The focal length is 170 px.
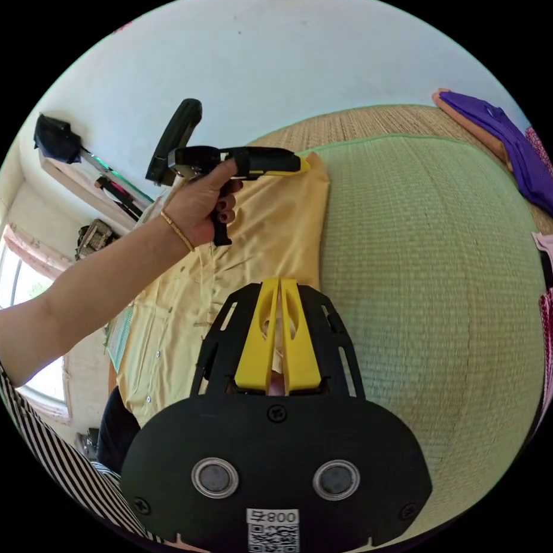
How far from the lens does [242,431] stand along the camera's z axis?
3.7 cm

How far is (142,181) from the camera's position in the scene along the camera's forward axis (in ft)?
2.486

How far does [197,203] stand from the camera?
0.534 feet

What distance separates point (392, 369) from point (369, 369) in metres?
0.021

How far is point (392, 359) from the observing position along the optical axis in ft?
0.375

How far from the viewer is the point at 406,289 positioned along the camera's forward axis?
13.1 centimetres

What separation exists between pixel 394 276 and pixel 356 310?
0.052m

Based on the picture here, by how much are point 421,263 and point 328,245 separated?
0.352ft

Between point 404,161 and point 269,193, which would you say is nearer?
point 404,161

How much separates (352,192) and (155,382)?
50.1cm

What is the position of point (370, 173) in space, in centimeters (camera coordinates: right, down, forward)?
(14.4, -15.9, 20.7)

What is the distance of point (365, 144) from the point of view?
0.238 m

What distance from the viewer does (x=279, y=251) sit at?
22.3 cm

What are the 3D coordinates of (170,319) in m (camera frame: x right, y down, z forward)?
(-0.221, 0.088, 0.302)

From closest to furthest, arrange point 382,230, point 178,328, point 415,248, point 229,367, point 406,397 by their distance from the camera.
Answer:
point 229,367
point 406,397
point 415,248
point 382,230
point 178,328

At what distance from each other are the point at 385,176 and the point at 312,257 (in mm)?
172

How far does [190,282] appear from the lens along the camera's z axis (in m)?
0.310

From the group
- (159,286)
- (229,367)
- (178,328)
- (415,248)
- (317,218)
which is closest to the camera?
(229,367)

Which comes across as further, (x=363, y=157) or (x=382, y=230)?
(x=363, y=157)

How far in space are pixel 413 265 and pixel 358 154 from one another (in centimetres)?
23.3

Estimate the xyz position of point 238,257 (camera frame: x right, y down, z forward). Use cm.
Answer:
(-6.1, -3.1, 26.3)

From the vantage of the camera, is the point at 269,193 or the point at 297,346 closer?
the point at 297,346

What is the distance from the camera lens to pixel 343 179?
0.229m
